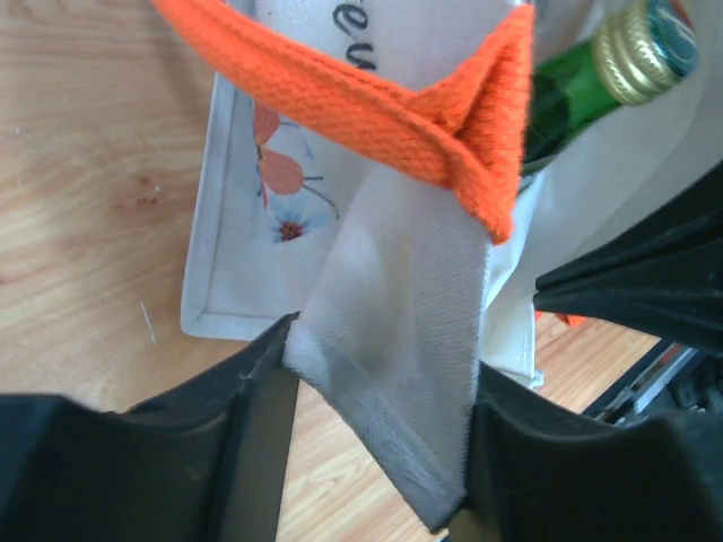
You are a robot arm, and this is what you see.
**Question:** For the green bottle near x=565, y=102 and the point at x=228, y=107, whose distance to the camera is larger? Tell me briefly.
**Answer:** Probably the point at x=228, y=107.

**Question:** Could you estimate how far the point at x=654, y=334 is from the camera? Tell me briefly.
**Answer:** Estimated at 18.7 cm.

**Question:** The point at x=558, y=204 further away than the point at x=293, y=341?
**Answer:** Yep.

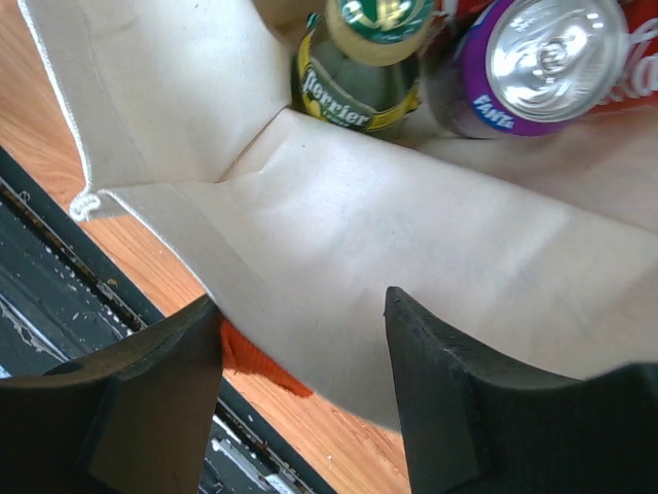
**Question:** For the point at x=216, y=47 and the point at x=149, y=392, whose distance to the camera is larger? Tell me briefly.
**Answer:** Probably the point at x=216, y=47.

**Question:** Could you estimate how far the point at x=186, y=16 is from the camera? Tell me briefly.
**Answer:** Estimated at 16.2 cm.

